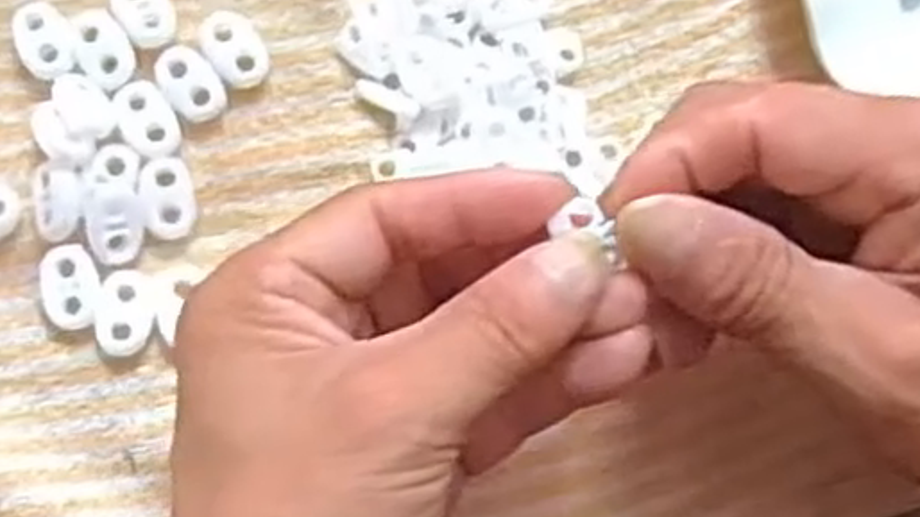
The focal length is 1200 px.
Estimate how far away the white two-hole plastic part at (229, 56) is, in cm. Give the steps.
Opposite edges: (211, 14), (261, 85)
True size ≈ 2.4 cm
Apparent size = √((261 - 211)² + (85 - 14)²) = 87 px
Depth = focal length × true size / apparent size = 1200 × 2.4 / 87 = 33.1 cm
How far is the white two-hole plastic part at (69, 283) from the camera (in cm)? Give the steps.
Opposite edges: (69, 244), (69, 333)
True size ≈ 2.4 cm
Apparent size = 333 - 244 = 89 px
Depth = focal length × true size / apparent size = 1200 × 2.4 / 89 = 32.4 cm
